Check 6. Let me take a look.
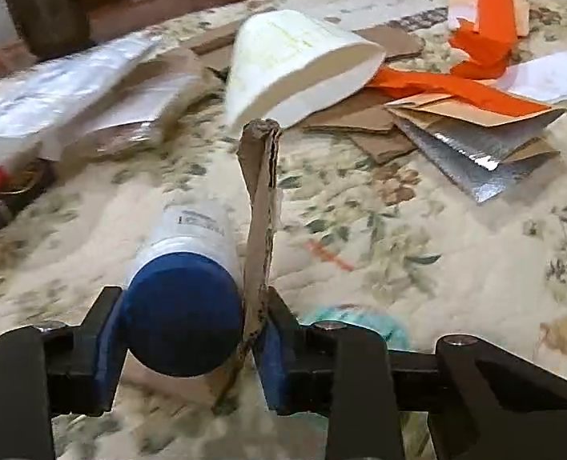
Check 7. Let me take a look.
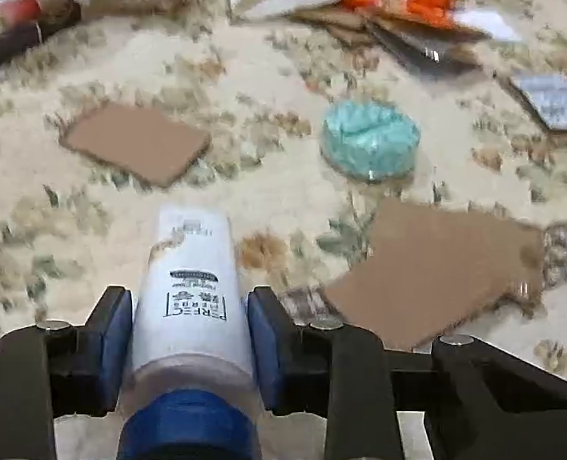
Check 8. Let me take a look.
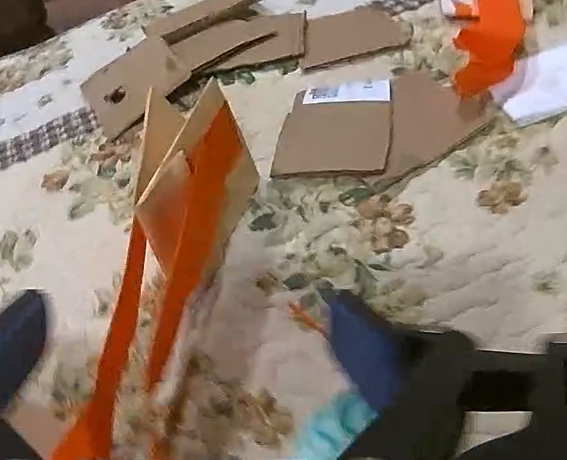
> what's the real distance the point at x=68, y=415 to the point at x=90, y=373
0.7 inches.
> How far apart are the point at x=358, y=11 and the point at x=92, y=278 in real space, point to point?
9.1 inches.
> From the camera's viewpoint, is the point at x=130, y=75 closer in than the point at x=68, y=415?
No.
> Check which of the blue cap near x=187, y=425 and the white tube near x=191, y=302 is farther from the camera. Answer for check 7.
The white tube.
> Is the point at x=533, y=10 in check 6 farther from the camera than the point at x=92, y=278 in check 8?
Yes.
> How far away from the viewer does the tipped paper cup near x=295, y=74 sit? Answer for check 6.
11.9 inches.
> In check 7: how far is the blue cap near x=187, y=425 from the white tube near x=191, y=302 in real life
1.2 inches.
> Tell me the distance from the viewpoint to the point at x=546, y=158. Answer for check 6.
10.3 inches.
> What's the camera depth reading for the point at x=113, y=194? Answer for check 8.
11.1 inches.
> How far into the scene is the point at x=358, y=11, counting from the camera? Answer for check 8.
14.0 inches.
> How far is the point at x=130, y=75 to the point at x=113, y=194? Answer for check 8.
3.8 inches.
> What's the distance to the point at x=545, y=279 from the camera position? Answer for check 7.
8.8 inches.
